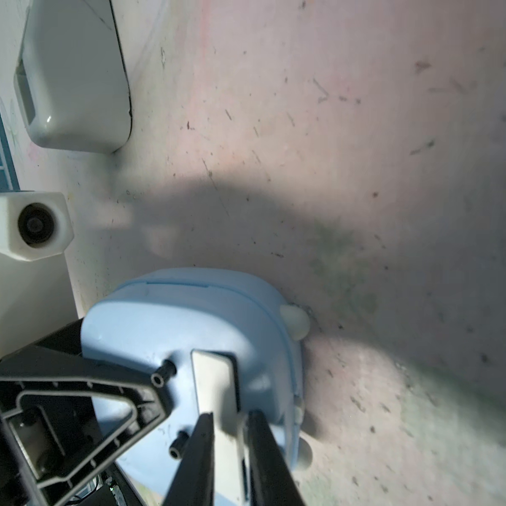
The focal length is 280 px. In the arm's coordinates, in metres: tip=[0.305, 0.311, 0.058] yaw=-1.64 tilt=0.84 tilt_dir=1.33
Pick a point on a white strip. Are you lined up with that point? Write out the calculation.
White strip: pixel (216, 386)
Spot straight below the gripper: (233, 418)
Gap right in the image ≈ -0.008 m
Gap up in the image ≈ 0.008 m
Image right, in the arm's axes = (cos(yaw), sin(yaw)) = (cos(-1.64), sin(-1.64)) = (-0.069, -0.998)
Image up, in the arm's axes = (-sin(yaw), cos(yaw)) = (0.998, -0.069)
Move = gap right * image right + gap up * image up = -0.008 * (-0.069, -0.998) + 0.008 * (0.998, -0.069) = (0.009, 0.007) m
New position = tip + move = (0.305, 0.311) + (0.009, 0.007) = (0.314, 0.318) m
Distance to move = sqrt(0.009^2 + 0.007^2) = 0.011 m
Lined up (within 0.02 m)? 0.011 < 0.02, so yes
